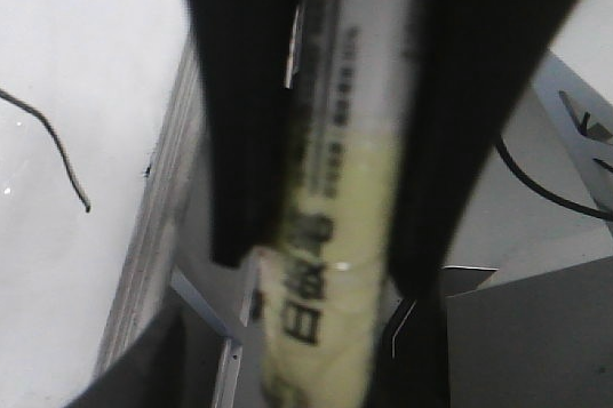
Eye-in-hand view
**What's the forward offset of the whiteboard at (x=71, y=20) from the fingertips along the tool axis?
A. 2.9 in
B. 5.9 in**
B. 5.9 in

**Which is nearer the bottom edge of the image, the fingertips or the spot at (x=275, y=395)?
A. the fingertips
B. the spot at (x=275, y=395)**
B. the spot at (x=275, y=395)

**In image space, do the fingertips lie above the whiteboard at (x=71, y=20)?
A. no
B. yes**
A. no

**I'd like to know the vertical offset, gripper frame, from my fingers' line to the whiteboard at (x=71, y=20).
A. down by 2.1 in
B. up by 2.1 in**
B. up by 2.1 in

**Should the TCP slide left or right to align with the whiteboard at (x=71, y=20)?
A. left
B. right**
A. left

